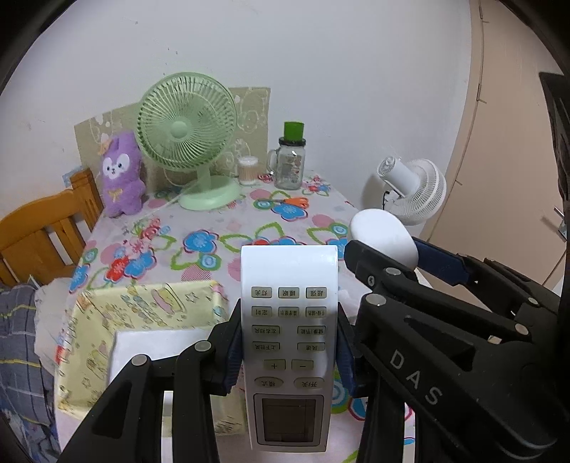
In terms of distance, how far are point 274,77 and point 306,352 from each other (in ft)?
2.190

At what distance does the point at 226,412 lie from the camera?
0.128m

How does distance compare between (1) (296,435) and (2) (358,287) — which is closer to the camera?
(1) (296,435)

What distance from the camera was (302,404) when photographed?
82 millimetres

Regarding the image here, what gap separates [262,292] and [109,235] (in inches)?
20.74

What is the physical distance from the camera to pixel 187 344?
24.8cm

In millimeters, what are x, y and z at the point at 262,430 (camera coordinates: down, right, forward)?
(86, -12, 77)

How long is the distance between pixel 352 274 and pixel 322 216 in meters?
0.182

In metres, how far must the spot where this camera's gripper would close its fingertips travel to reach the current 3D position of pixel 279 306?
0.040

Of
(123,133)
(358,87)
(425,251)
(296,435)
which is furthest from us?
(358,87)

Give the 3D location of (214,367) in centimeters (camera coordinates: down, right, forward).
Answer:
(4.3, -2.6, 6.8)

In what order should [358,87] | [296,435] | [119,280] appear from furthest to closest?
[358,87] > [119,280] > [296,435]

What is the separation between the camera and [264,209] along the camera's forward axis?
0.513 meters

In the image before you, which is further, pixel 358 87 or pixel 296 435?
pixel 358 87

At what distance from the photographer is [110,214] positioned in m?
0.449

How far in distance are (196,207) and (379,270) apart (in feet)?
1.612

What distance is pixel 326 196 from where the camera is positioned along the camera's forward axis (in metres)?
0.585

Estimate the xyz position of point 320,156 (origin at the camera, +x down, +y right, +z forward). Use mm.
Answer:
(-325, 116, 717)

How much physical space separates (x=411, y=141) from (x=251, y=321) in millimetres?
1050

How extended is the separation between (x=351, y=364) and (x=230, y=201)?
516 millimetres

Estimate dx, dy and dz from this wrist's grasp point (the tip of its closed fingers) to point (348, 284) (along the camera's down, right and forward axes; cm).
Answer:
(2.5, 10.4, 22.6)

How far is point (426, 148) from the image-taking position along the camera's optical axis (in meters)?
0.844

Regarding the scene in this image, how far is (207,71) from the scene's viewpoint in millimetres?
407

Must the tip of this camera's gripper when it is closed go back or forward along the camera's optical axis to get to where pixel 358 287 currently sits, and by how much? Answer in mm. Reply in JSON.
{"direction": "forward", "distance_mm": 222}

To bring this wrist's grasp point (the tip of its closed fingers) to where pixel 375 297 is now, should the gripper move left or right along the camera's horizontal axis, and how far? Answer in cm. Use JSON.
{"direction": "right", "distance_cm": 3.0}

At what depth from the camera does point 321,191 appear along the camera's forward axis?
1.980 ft

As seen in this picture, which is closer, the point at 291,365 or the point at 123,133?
the point at 291,365
